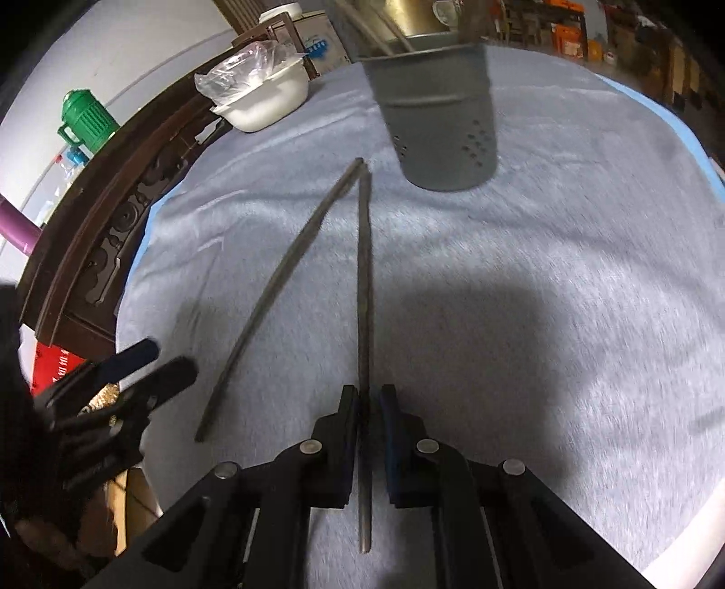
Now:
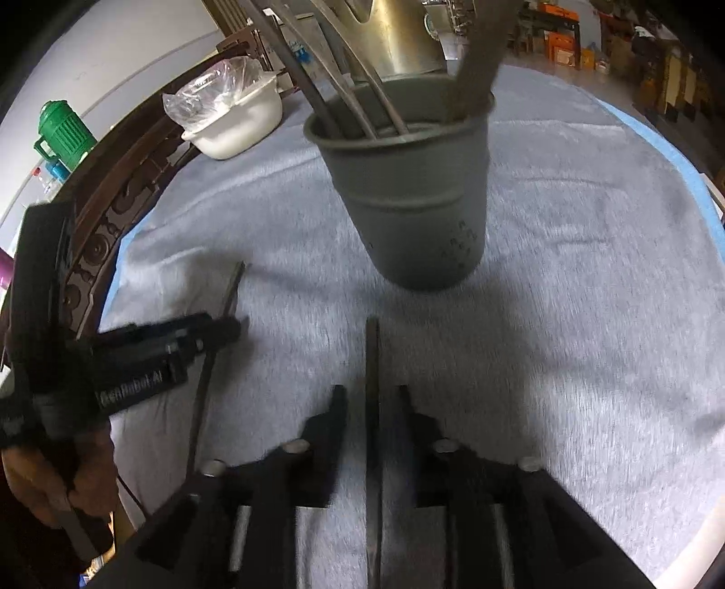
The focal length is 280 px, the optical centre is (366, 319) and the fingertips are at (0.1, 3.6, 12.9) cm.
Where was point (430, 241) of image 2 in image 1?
[454, 135]
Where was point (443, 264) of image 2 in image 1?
[465, 160]
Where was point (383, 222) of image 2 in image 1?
[413, 120]
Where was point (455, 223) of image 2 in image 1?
[470, 121]
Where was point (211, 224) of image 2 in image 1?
[247, 177]
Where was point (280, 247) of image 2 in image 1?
[319, 179]
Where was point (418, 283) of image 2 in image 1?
[445, 179]
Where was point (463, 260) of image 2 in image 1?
[480, 159]
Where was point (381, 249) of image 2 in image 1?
[413, 148]
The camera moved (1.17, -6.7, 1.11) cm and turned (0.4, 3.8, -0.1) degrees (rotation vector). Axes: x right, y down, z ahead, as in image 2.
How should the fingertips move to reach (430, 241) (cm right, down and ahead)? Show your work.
In image 1: (454, 135)
Lens distortion: too large to triangulate
Depth: about 11.7 cm
Right of the camera: about 2.8 cm
Down from the camera: about -3.4 cm
Offset = (right, down, depth) - fingertips = (2.8, -3.4, 11.7) - (0.1, 3.6, 12.9) = (2.7, -7.0, -1.2) cm
Between the fingers? no
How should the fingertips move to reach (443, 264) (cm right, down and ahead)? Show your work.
In image 1: (465, 160)
Lens distortion: too large to triangulate
Depth: about 13.3 cm
Right of the camera: about 3.8 cm
Down from the camera: about -2.7 cm
Offset = (right, down, depth) - fingertips = (3.8, -2.7, 13.3) - (0.1, 3.6, 12.9) = (3.7, -6.3, 0.4) cm
Between the fingers? no
